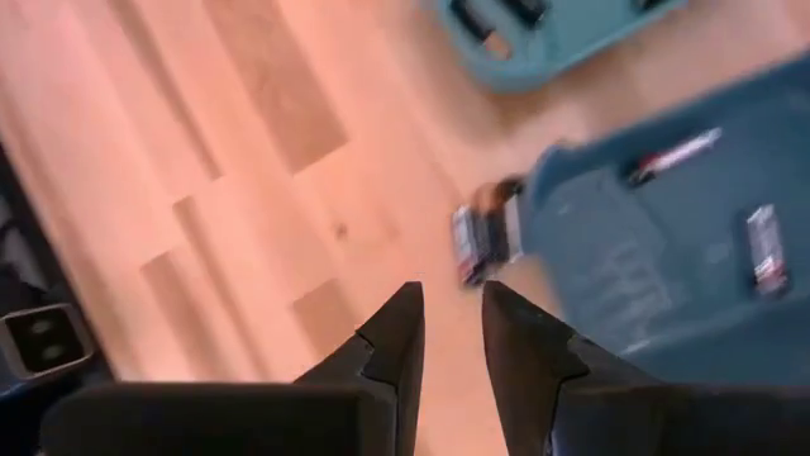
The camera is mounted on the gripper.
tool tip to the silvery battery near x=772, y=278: 22.8cm.
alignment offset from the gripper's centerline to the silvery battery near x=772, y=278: 19.3cm to the right, 4.8cm down.
